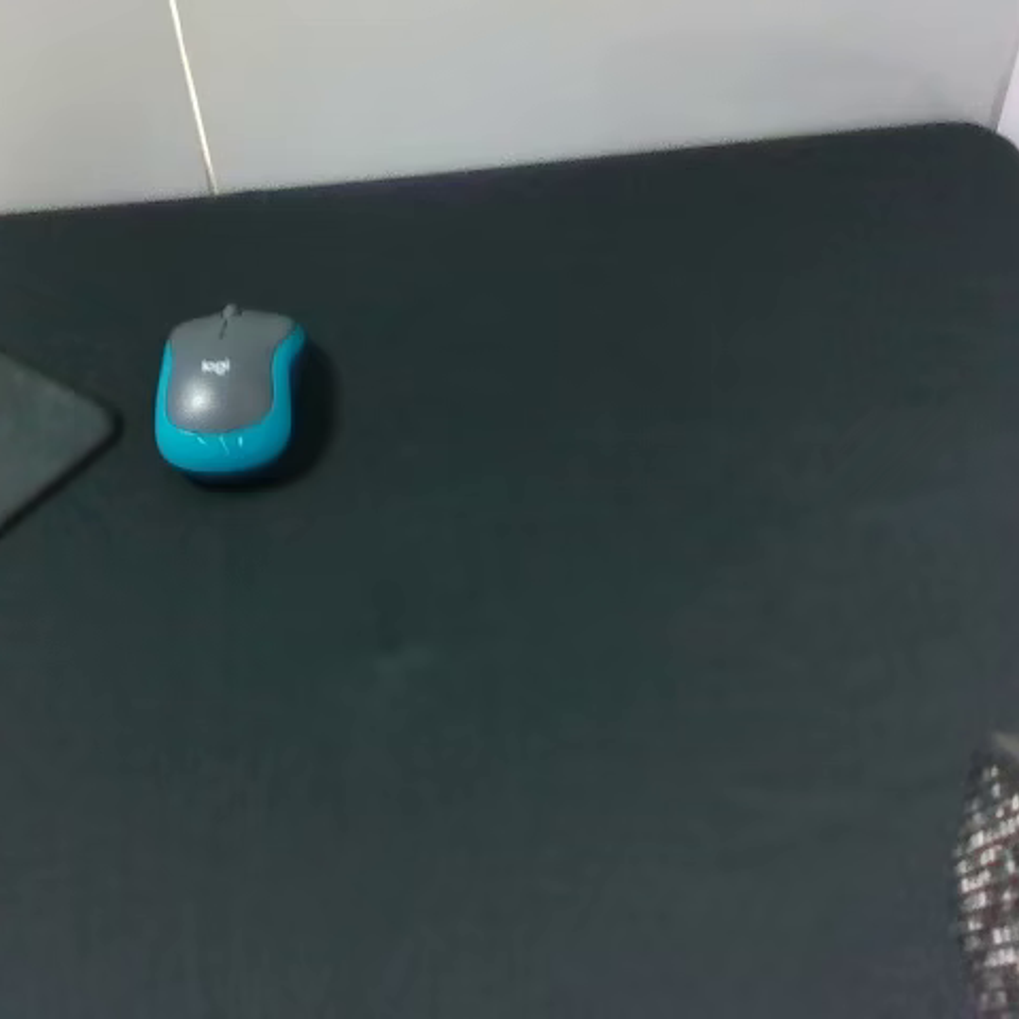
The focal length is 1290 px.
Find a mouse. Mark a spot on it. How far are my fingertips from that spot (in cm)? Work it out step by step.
Where the fingertips would meet: pixel (445, 834), depth ~ 12.0 cm
Mouse: pixel (228, 391), depth ~ 49.7 cm
Ahead = object depth - fingertip depth = 49.7 - 12.0 = 37.7 cm
Right of the fingertips ~ -7.6 cm
Down from the fingertips ~ -7.6 cm
Straight-line distance = sqrt(ahead**2 + right**2 + down**2) = sqrt(37.7**2 + (-7.6)**2 + (-7.6)**2) = 39.2 cm
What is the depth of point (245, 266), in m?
0.608
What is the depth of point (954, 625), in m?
0.437
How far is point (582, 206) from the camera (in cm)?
62.0
